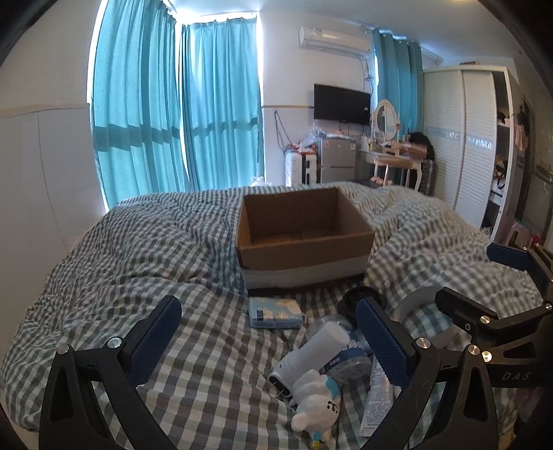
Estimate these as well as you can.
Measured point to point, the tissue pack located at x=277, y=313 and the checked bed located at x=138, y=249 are 0.272 metres apart.
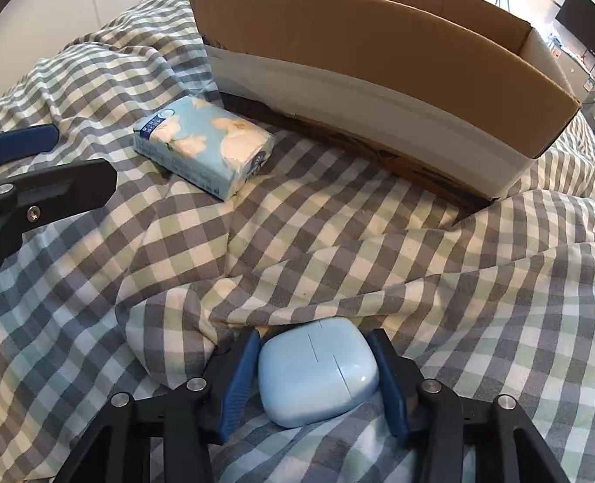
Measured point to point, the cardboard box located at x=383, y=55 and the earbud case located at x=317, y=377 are 0.135 metres apart.
